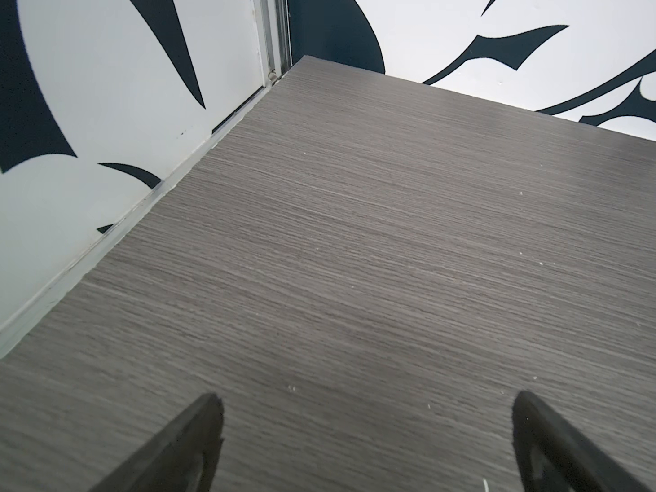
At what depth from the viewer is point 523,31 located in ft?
1.05

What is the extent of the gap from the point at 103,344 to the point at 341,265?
13.6 centimetres

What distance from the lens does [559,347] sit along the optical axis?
169 mm

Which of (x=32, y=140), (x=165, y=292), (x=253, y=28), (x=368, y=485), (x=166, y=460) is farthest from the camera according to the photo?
(x=253, y=28)

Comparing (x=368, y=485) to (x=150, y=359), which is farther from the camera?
(x=150, y=359)

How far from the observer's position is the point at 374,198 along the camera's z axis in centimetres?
24.6

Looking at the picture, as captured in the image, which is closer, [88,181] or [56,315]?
[56,315]

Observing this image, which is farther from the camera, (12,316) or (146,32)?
(146,32)

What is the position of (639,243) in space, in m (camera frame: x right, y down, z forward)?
(0.255, -0.001, 0.217)

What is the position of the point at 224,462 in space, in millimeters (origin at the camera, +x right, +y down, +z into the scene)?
(-45, 90, 143)

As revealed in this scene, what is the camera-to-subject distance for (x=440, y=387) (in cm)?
15.8

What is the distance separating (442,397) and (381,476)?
4.6cm

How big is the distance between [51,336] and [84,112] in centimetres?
15.7

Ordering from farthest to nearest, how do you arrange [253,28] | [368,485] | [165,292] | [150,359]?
[253,28], [165,292], [150,359], [368,485]

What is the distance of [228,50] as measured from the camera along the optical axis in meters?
0.37

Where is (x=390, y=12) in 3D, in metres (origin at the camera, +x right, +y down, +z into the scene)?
(0.079, -0.271, 0.360)

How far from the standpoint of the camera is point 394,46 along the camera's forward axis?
38.3cm

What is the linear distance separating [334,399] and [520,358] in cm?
11.0

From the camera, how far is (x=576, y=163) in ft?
0.91

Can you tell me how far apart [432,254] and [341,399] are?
0.11m

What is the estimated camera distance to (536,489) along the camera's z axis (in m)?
0.08

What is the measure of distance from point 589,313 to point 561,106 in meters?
0.30

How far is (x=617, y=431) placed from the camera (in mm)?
142
